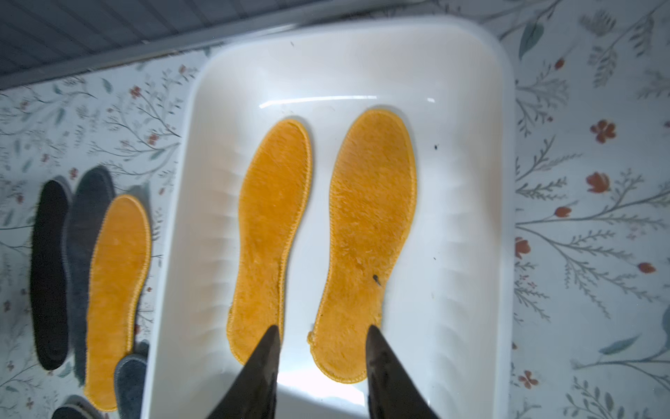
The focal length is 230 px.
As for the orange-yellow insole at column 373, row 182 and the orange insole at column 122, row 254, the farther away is the orange insole.
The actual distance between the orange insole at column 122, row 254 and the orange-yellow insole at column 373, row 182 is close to 12 inches.
